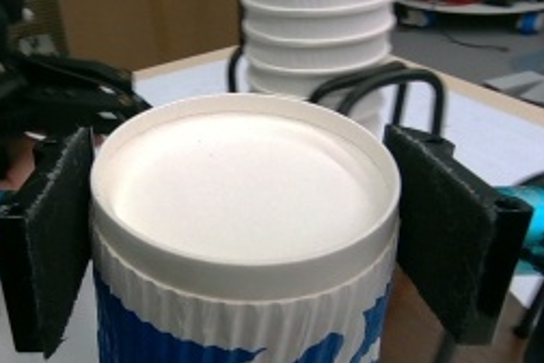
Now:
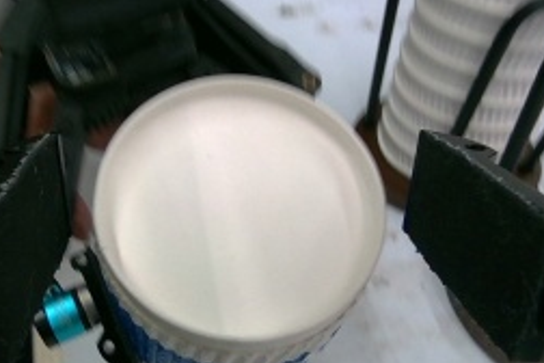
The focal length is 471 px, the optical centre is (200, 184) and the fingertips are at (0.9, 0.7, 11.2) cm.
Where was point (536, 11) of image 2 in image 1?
[323, 97]
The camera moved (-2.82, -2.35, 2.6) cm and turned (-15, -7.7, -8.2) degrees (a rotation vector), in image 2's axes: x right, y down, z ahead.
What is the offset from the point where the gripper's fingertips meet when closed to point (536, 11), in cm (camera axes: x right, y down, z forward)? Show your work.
In image 1: (323, 97)
Lens distortion: small
Corrected for the turn = (323, 97) rotated by (15, 7.7, 8.2) degrees = (430, -21)
Parallax in x = 430 - 536 = -106 px
Pixels from centre = 430 - 200 = 230 px
Depth = (focal length × move right - pixels from centre × move ahead) / parallax = (471 × (-2.82) - 230 × 2.6) / (-106) = (-1328.22 - 598) / (-106) = -1926.22 / (-106) = 18.2 cm
Right of the camera ≈ 13.1 cm
Down from the camera ≈ -6.8 cm
From the fingertips = (right, down, depth) - fingertips = (13.1, -6.8, 18.2) - (0.9, 0.7, 11.2) = (12.2, -7.5, 7.0) cm
Between the fingers? no
